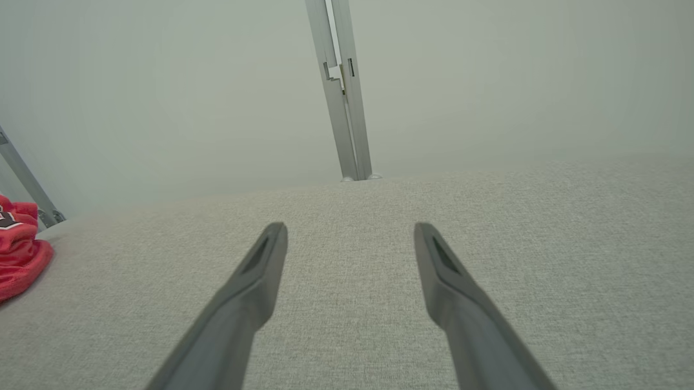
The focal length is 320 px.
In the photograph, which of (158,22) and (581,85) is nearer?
(581,85)

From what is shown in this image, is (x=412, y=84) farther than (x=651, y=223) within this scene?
Yes

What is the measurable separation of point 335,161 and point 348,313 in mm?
549

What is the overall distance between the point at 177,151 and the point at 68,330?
60.9cm

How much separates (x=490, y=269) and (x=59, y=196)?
1.240 meters

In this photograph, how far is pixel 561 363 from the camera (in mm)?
187

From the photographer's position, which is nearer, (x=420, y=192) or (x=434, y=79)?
(x=420, y=192)

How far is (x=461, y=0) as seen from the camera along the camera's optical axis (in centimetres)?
57.4

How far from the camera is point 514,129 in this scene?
26.25 inches

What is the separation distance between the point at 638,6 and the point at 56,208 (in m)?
1.544

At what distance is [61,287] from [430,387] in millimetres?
404

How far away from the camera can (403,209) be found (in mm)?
358

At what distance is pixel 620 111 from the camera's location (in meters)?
0.617

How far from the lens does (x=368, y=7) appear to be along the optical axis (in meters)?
0.601

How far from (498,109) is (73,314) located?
73.5cm

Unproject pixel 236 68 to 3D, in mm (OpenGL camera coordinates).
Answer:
(-237, 273, -686)

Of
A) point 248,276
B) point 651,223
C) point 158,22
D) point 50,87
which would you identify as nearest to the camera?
point 248,276

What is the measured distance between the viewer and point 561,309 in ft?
0.713

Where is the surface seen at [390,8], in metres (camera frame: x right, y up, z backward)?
(0.081, 0.343, -0.596)

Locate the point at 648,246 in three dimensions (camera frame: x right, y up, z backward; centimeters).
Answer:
(24.5, -4.2, -25.6)

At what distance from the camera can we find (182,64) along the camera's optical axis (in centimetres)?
69.9

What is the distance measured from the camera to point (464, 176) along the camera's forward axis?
1.375ft

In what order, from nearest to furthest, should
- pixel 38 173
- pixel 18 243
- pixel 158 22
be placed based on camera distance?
pixel 18 243 < pixel 158 22 < pixel 38 173
